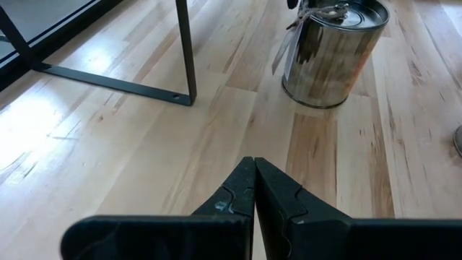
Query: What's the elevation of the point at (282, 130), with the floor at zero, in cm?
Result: 0.0
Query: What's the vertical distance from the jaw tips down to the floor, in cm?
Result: 8.2
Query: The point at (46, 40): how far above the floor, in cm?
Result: 1.7
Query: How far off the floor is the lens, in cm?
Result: 18.0
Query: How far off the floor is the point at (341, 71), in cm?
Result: 4.5
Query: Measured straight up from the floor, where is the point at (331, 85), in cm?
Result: 2.8
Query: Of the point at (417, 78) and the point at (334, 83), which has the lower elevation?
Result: point at (417, 78)
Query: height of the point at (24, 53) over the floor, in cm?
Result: 2.2
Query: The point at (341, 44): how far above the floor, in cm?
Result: 7.2
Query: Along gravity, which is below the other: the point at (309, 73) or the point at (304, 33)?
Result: point at (309, 73)
